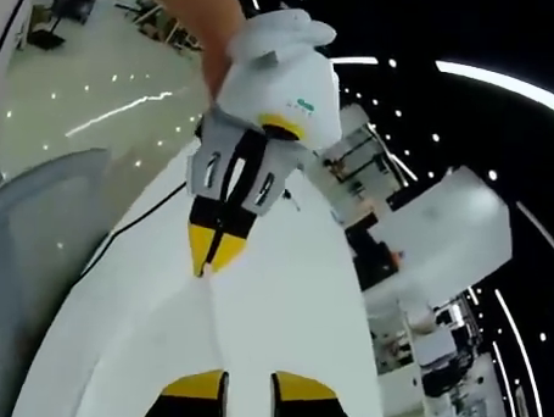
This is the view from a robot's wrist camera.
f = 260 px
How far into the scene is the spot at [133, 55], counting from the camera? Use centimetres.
319 cm
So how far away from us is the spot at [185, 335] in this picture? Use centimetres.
40 cm
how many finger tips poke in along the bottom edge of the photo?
two of them
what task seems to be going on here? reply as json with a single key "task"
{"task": "pinching something pale on a white surface, though exactly what is unclear"}
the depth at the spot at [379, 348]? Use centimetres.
254 cm
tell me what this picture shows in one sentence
a fisheye view over a white table where an arm reaches in with a white and grey gripper with black and yellow tips, in a room with a shiny floor and a dark ceiling with bright lights.
